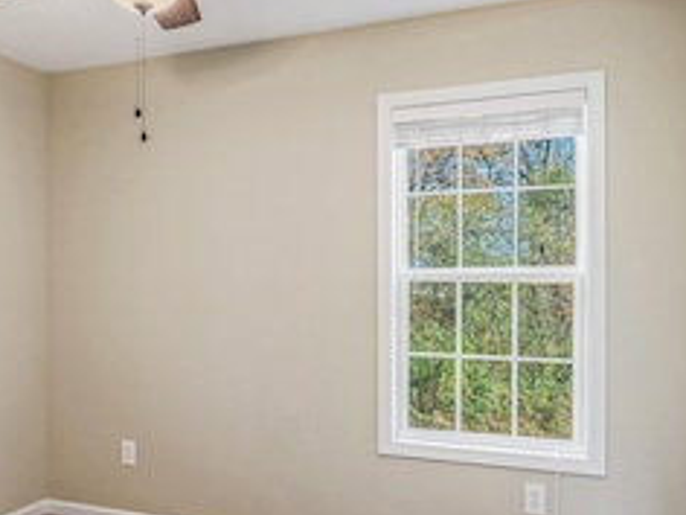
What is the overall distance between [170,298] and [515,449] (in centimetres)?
173

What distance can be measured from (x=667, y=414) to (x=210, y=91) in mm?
2385

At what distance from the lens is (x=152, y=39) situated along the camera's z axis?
3442 millimetres

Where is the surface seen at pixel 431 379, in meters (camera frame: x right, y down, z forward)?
(0.36, 0.55, 3.45)

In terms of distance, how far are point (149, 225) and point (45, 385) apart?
1.06 metres

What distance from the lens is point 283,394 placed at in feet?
11.6

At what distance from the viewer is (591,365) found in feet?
10.5

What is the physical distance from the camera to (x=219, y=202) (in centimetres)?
362

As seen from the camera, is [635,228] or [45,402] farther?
[45,402]

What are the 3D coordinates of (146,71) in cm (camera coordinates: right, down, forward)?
(-102, -94, 373)

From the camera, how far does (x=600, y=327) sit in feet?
10.5

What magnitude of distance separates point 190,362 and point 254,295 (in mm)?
479

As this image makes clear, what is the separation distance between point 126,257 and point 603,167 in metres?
2.21

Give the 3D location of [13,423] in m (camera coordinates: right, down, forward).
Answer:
(-1.69, 0.85, 3.56)

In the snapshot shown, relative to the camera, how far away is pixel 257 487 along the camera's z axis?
3524 mm

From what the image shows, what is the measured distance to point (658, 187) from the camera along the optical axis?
3.14m

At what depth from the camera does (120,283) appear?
3.76 metres

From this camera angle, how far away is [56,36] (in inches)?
130

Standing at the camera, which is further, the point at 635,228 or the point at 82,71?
the point at 82,71

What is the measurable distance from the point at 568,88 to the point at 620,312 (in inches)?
35.6
